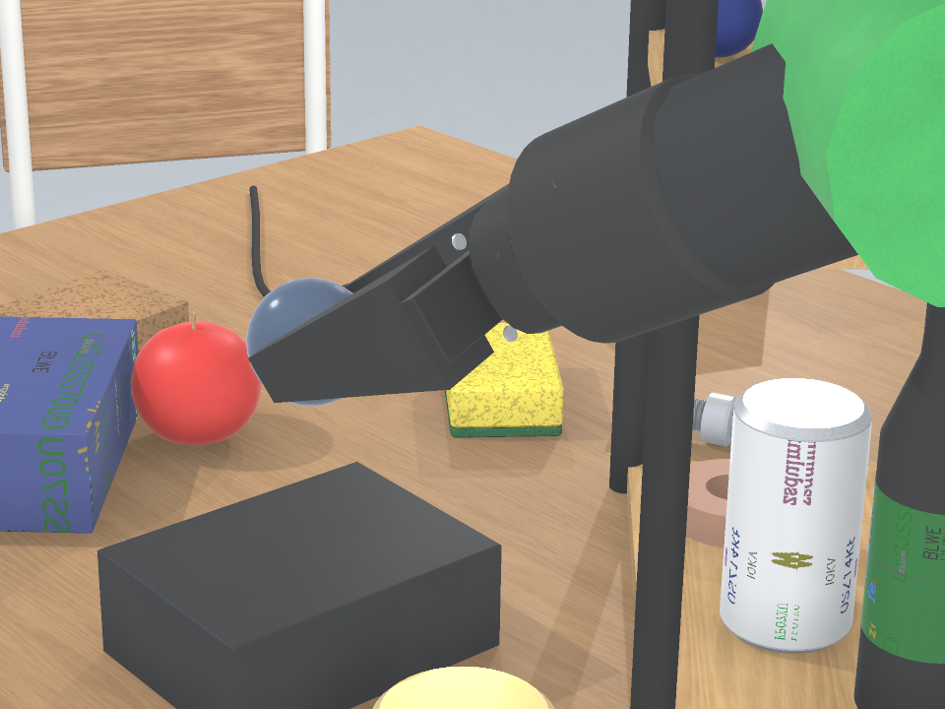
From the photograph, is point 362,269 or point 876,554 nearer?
point 876,554

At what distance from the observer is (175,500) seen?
4.000 ft

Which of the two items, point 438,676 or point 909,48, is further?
point 438,676

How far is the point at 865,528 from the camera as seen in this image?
1.163 m

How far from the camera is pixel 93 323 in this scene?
51.20 inches

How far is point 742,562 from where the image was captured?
3.385ft

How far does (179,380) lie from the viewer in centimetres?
124.4

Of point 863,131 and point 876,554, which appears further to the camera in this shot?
point 876,554

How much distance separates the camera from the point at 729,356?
56.00 inches

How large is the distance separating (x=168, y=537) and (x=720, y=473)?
31.5 centimetres

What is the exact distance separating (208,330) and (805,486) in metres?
0.419

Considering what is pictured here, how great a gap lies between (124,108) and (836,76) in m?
2.262

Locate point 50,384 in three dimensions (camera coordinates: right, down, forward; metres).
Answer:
(-0.241, 0.017, 1.216)

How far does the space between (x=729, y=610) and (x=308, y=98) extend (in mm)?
1782

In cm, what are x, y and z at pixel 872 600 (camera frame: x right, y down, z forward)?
(18.3, 11.2, 97.0)

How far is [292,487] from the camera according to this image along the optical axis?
110.7 centimetres

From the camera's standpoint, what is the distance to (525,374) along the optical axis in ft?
4.294

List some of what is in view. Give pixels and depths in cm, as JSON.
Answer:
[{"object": "can", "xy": [794, 514], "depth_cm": 100.7}]
